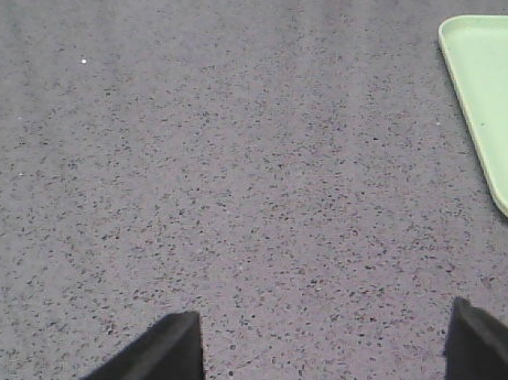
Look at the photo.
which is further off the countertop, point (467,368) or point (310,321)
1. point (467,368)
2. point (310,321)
1.
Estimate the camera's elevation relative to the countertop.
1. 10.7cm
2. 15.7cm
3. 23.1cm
3.
